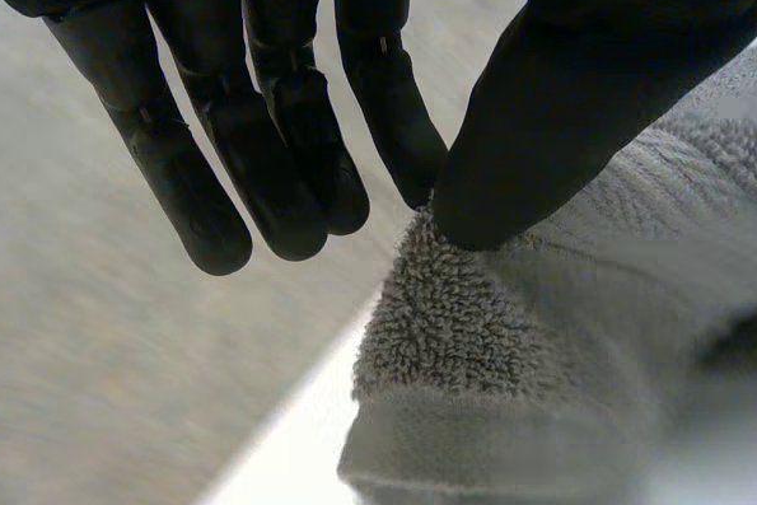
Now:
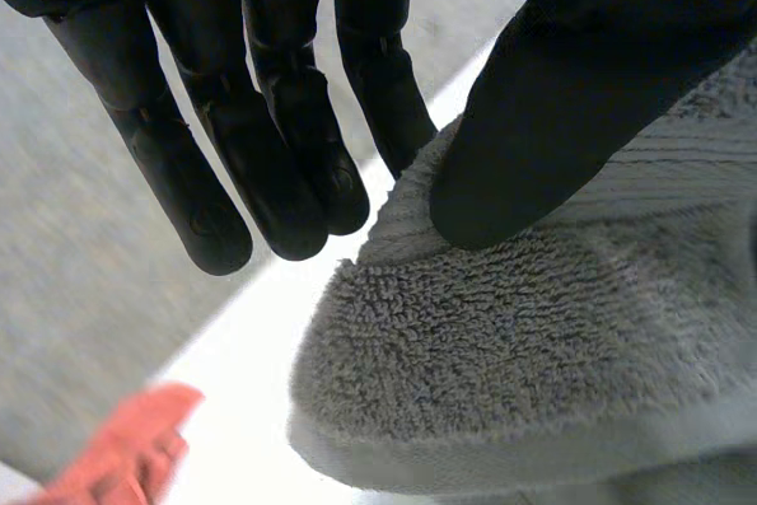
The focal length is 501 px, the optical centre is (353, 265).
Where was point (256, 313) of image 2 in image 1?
[298, 446]
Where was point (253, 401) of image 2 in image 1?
out of view
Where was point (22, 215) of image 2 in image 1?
[18, 348]
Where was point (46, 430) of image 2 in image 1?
out of view
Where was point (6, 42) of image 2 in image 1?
[7, 157]
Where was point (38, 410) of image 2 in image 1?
out of view
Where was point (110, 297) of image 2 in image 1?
[121, 436]
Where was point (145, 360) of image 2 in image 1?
out of view
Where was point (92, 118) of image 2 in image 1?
[99, 231]
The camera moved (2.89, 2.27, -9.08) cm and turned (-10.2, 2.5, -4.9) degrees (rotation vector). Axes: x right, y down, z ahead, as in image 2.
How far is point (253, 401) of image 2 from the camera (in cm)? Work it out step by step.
In image 1: out of view, so can't triangulate
Estimated depth: about 42.3 cm
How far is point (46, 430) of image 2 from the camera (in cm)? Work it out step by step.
In image 1: out of view, so can't triangulate
Estimated depth: about 60.3 cm
